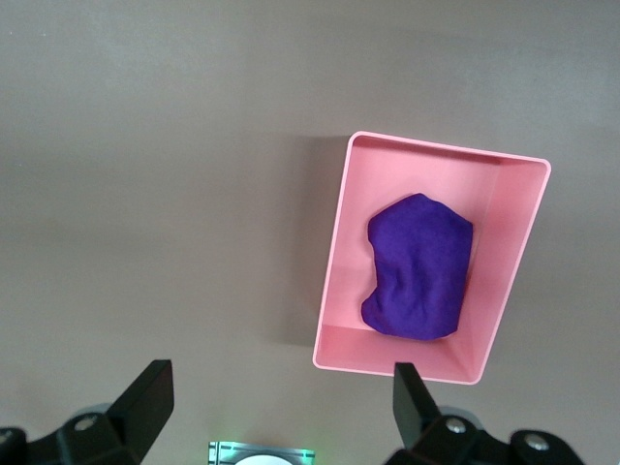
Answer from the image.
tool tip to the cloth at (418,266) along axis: 394 millimetres
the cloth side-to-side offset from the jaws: 174 millimetres to the right
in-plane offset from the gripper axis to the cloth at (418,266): 174 millimetres to the right, 35 millimetres down
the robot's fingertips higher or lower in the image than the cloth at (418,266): lower
